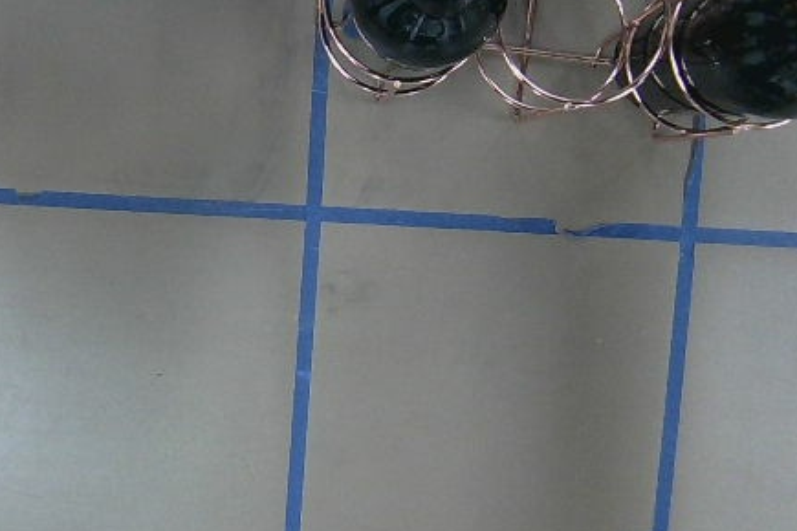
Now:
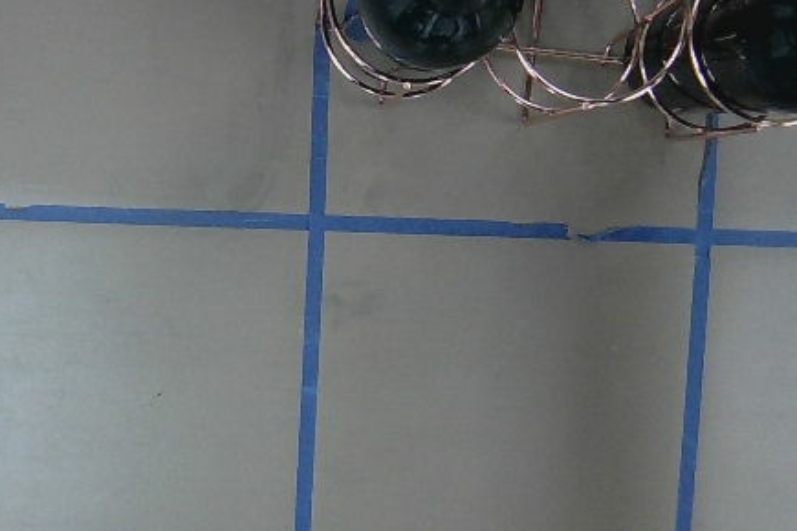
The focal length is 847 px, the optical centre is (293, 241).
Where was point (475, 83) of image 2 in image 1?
[467, 81]
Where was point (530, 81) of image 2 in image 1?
[519, 81]
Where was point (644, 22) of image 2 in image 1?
[631, 26]
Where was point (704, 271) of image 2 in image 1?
[687, 268]
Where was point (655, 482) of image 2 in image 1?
[635, 470]
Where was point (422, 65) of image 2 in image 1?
[411, 64]
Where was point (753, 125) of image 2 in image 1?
[731, 128]
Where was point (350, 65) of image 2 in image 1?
[346, 62]
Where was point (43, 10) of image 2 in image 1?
[55, 4]
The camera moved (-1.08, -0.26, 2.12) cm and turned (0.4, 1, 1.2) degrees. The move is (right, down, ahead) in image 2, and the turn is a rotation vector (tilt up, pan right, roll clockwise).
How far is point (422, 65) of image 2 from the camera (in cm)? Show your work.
Match in image 1: (411, 64)
Lens distortion: small
Corrected for the turn = (411, 64) rotated by (-0.4, -1, -1.2) degrees = (392, 68)
Shift in x = 392 - 422 = -30 px
Pixels from centre = 392 - 293 = 99 px
Depth = (focal length · move right - pixels from centre · move ahead) / shift = (847 · (-1.08) - 99 · 2.12) / (-30) = (-914.76 - 209.88) / (-30) = -1124.64 / (-30) = 37.5 cm
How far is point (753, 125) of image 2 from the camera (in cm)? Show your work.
Match in image 1: (731, 128)
Lens distortion: small
Corrected for the turn = (731, 128) rotated by (-0.4, -1, -1.2) degrees = (710, 126)
Shift in x = 710 - 753 = -43 px
Pixels from centre = 710 - 293 = 417 px
Depth = (focal length · move right - pixels from centre · move ahead) / shift = (847 · (-1.08) - 417 · 2.12) / (-43) = (-914.76 - 884.04) / (-43) = -1798.8 / (-43) = 41.8 cm
